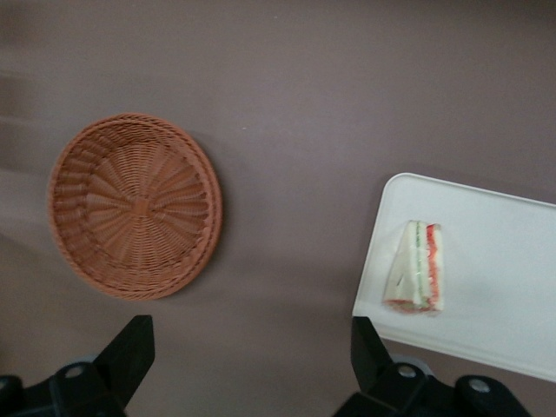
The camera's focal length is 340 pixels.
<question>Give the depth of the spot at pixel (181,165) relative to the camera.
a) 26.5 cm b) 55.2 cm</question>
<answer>b</answer>
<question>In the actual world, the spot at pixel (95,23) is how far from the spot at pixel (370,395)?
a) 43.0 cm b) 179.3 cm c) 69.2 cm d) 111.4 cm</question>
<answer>c</answer>
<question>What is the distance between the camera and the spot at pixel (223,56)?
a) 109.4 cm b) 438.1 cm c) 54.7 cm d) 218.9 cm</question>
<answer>c</answer>
